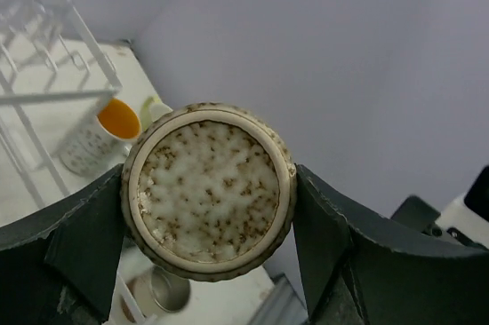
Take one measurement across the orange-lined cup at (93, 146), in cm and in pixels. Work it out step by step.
Actual size ≈ 14.2 cm
Opposite edges: (68, 169), (133, 110)
Size in the image = √((133 - 68)² + (169 - 110)²) = 88 px
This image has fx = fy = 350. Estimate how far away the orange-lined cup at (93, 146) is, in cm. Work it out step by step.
Depth = focal length · actual size / size in the image = 350 · 14.2 / 88 = 56.5 cm
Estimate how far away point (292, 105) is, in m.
0.794
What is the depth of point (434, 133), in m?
0.670
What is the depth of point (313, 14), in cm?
75.4
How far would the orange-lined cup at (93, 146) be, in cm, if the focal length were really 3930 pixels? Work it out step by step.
Depth = focal length · actual size / size in the image = 3930 · 14.2 / 88 = 634.2 cm
